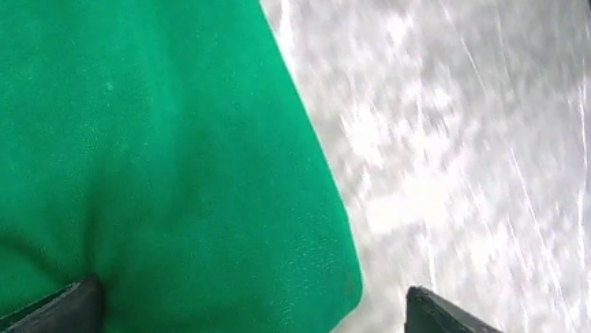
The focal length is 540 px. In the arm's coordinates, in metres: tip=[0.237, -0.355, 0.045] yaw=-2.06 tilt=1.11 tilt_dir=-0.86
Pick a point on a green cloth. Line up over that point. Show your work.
Green cloth: pixel (68, 103)
Where the gripper would land: (216, 294)
Gap right in the image ~ -0.045 m
Gap up in the image ~ 0.053 m
Image right, in the arm's axes = (cos(yaw), sin(yaw)) = (cos(-2.06), sin(-2.06)) = (-0.470, -0.883)
Image up, in the arm's axes = (-sin(yaw), cos(yaw)) = (0.883, -0.470)
Move = gap right * image right + gap up * image up = -0.045 * (-0.470, -0.883) + 0.053 * (0.883, -0.470) = (0.068, 0.015) m
Target = tip + move = (0.237, -0.355) + (0.068, 0.015) = (0.305, -0.340) m
Length of the move = sqrt(0.068**2 + 0.015**2) = 0.070 m
Already lined up (within 0.02 m)? 0.070 >= 0.02, so no
